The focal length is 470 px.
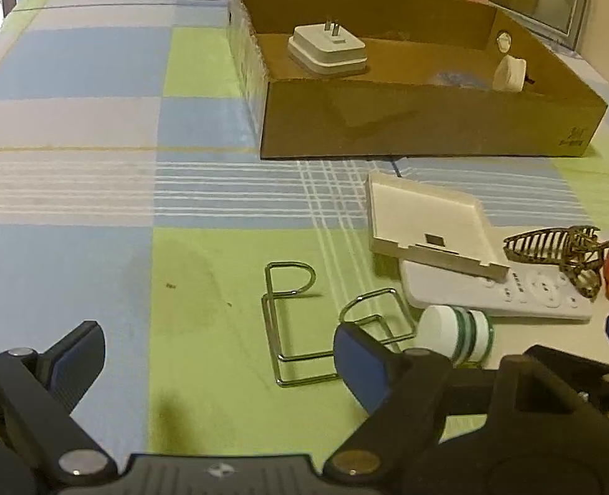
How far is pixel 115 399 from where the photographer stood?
0.636 feet

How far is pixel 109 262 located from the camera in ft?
0.796

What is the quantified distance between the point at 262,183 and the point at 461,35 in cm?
37.0

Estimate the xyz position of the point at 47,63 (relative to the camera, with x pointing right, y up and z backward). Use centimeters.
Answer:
(-23.9, 17.5, -36.6)

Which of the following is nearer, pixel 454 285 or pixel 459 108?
pixel 454 285

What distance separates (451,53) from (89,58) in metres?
0.402

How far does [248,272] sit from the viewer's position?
0.257 m

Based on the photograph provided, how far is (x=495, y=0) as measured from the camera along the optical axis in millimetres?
610

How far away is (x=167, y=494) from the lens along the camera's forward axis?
0.054 metres

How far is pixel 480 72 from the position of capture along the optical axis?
1.588ft

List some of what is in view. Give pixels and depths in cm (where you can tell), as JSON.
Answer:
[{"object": "wire stand", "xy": [273, 331]}, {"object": "jar", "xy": [457, 333], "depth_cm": 22.1}]

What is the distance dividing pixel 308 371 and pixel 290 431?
0.108 feet

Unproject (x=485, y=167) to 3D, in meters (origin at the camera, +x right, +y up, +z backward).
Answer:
(0.152, 0.063, -0.363)

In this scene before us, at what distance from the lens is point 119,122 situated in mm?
324

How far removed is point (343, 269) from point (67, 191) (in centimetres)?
18.1

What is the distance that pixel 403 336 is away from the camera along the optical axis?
0.246 m

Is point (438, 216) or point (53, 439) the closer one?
point (53, 439)

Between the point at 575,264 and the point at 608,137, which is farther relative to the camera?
the point at 608,137
